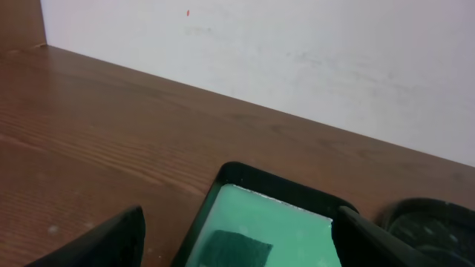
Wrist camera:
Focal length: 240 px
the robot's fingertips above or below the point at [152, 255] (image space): Above.
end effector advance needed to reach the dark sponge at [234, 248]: 8.8 cm.
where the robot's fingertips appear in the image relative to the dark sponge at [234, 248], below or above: Above.
